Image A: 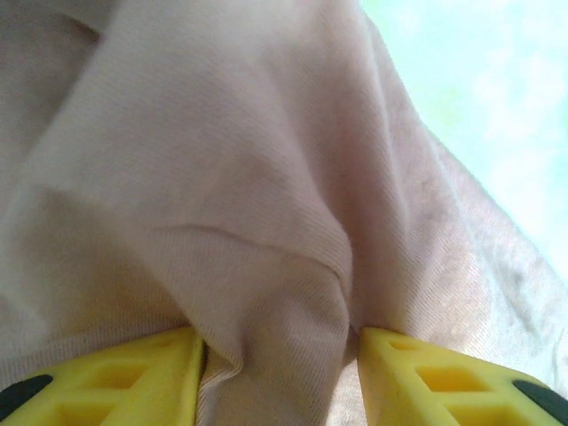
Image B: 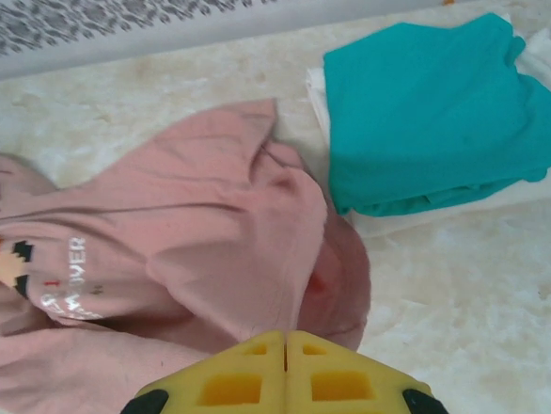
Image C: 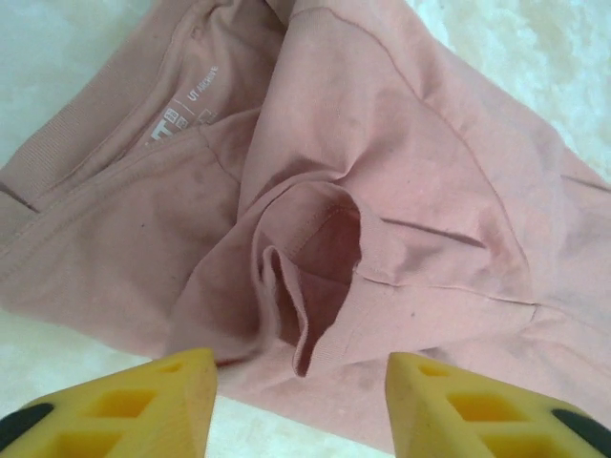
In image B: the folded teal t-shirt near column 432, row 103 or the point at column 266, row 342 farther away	The folded teal t-shirt near column 432, row 103.
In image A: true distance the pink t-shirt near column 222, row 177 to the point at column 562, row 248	172mm.
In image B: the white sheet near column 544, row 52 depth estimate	383mm.
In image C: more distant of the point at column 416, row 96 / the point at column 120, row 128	The point at column 416, row 96.
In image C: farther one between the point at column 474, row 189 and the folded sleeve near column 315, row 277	The point at column 474, row 189.
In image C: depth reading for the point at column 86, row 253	153mm.
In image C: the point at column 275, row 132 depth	164mm.
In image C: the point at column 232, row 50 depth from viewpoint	188mm.
